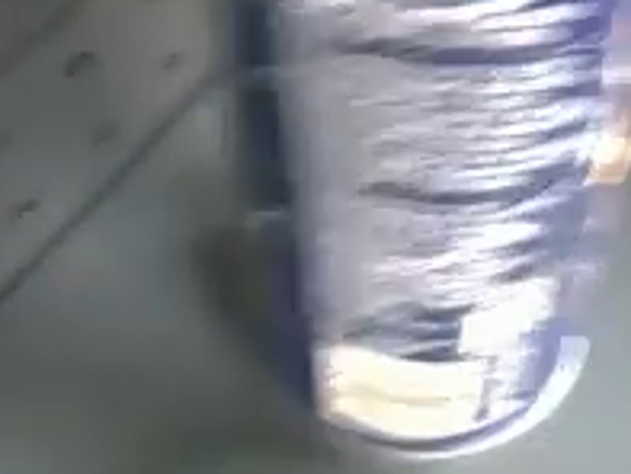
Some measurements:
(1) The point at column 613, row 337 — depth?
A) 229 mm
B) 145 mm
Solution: A
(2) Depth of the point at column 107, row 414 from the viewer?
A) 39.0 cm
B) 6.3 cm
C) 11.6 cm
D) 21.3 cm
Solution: D
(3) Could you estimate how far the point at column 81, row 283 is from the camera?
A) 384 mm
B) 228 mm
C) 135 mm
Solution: B
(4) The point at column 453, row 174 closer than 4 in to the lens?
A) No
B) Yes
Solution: A
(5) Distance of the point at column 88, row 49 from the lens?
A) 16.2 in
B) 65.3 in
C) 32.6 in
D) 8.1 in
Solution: D
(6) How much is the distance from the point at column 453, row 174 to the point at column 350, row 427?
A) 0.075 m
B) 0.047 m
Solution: A
